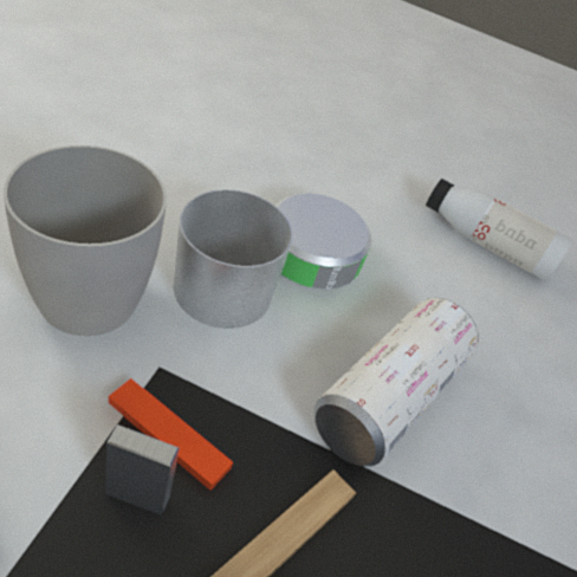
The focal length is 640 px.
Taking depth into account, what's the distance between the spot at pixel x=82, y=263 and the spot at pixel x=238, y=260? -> 165mm.
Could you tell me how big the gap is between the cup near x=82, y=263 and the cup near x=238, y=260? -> 14mm.
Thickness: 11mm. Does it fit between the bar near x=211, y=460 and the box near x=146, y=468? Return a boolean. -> True
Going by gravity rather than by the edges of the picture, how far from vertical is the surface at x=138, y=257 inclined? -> 3°.
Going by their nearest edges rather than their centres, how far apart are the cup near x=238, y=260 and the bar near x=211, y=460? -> 71mm.
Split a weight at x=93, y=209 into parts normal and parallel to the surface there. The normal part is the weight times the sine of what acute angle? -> 8°.
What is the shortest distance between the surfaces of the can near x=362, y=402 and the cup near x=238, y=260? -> 80mm.
